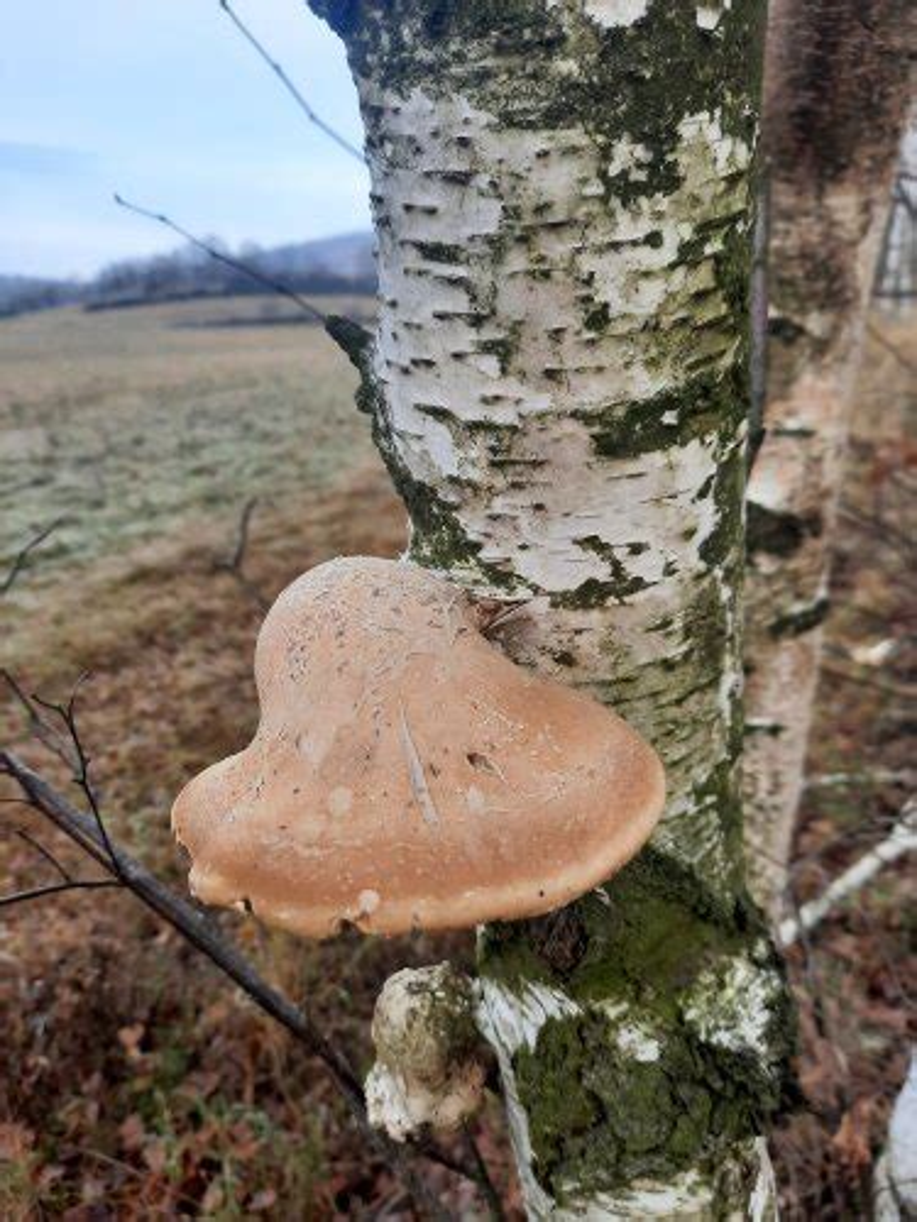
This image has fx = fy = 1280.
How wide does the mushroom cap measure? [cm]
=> 15.0 cm.
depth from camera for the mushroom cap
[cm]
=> 40.8 cm.
